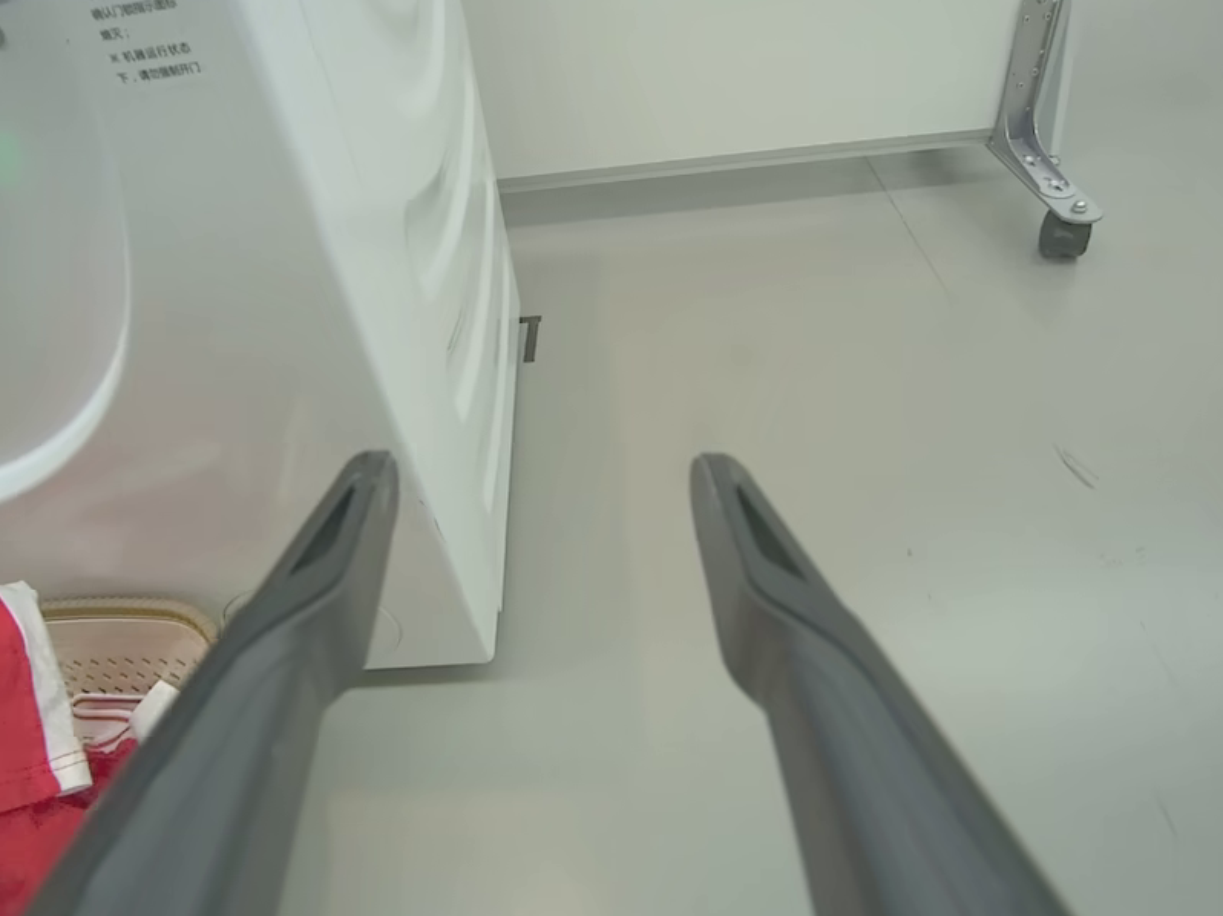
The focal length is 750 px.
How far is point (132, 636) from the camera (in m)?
0.44
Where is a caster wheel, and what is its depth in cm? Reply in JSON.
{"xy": [1062, 235], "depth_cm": 71.9}
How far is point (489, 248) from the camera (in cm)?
65.8
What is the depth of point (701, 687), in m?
0.48
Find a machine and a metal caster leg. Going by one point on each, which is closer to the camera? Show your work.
Machine: at (20, 247), depth ≈ 29.9 cm
Metal caster leg: at (1015, 135), depth ≈ 80.4 cm
Comparison: 29.9 < 80.4
Closer: machine
